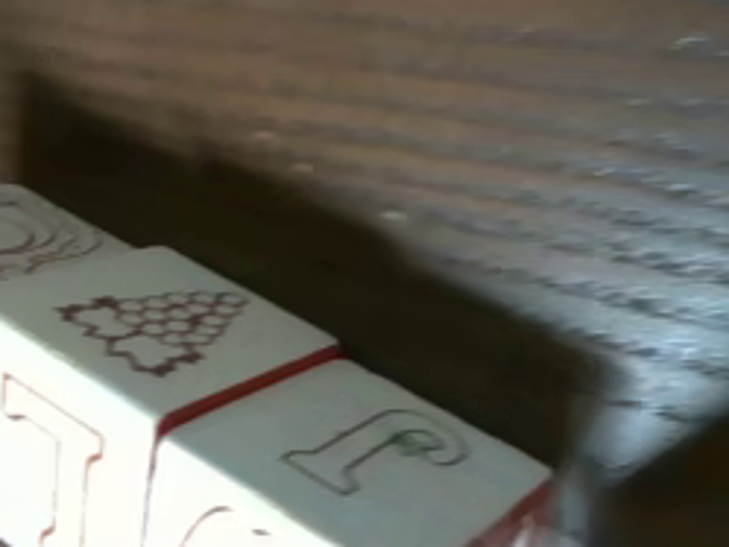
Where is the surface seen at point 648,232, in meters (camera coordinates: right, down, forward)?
(0.028, -0.004, 0.090)

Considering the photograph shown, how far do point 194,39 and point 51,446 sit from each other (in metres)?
0.051

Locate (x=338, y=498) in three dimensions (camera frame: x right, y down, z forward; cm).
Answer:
(-0.2, 2.1, 8.9)

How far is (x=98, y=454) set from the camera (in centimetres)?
9.9

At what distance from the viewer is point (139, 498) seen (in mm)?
97

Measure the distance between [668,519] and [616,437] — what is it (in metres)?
0.010

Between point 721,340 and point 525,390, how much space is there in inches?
0.91

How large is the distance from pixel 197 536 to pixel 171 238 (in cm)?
4.9

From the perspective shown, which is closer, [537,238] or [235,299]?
[537,238]

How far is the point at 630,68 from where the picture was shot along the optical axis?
3.47 inches

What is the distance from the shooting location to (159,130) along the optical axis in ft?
0.417

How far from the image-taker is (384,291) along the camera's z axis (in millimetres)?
111

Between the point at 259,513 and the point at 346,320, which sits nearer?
the point at 259,513

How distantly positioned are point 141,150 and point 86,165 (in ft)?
0.037

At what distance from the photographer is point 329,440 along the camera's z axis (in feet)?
0.324

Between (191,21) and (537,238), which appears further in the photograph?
(191,21)

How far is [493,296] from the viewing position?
102 millimetres

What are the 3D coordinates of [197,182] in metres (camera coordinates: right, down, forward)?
(-0.020, -0.011, 0.125)

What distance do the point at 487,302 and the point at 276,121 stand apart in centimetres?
3.4

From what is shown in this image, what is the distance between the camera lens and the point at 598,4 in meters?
0.089

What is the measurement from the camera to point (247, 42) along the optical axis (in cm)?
11.5
